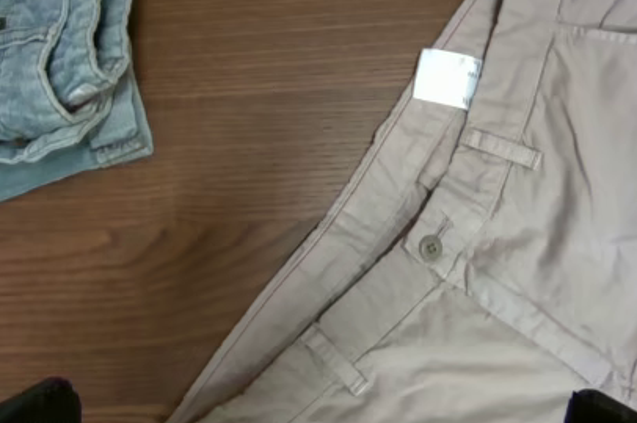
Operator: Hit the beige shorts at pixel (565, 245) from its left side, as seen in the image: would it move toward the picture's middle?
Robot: no
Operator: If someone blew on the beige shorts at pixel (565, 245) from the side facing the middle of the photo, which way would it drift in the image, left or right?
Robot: right
